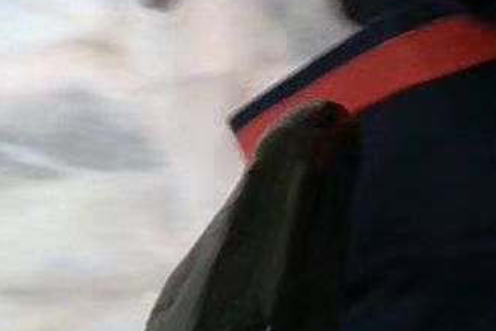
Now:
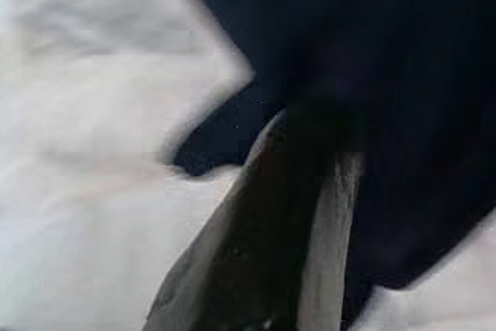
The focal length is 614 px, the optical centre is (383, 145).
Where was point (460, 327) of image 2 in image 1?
out of view
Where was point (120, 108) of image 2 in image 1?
[74, 232]
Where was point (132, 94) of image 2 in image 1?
[86, 216]
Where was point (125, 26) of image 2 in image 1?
[73, 147]
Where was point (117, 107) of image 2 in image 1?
[70, 231]
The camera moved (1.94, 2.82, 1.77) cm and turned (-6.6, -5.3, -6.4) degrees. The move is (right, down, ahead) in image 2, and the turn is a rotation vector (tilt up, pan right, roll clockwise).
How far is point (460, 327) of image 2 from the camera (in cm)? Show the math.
Same point in image 1: out of view, so can't triangulate
Depth ≈ 86.8 cm
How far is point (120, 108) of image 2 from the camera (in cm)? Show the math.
Same point in image 1: (74, 232)
Lens distortion: small
Without the rotation = (74, 232) rotated by (6.6, 5.3, 6.4) degrees = (140, 129)
Shift in y = 129 - 108 = 21 px
Pixels from centre = 129 - 145 = -16 px
Depth = (focal length × move down - pixels from centre × move ahead) / shift = (614 × 2.82 - (-16) × 1.77) / 21 = (1731.48 - (-28.32)) / 21 = 1759.8 / 21 = 83.8 cm
